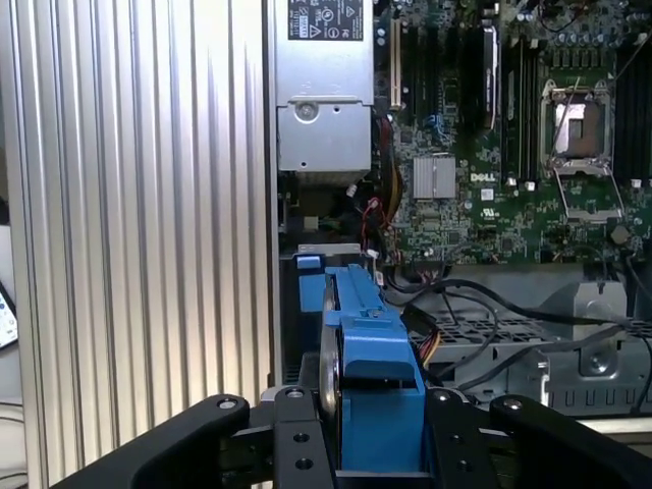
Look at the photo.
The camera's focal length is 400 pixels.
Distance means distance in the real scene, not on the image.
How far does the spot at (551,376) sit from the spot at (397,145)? Best guess: 26.0cm.
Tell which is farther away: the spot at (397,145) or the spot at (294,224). The spot at (397,145) is further.
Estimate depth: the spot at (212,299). Its depth is about 43.7cm.
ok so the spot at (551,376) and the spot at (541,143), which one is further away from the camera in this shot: the spot at (541,143)
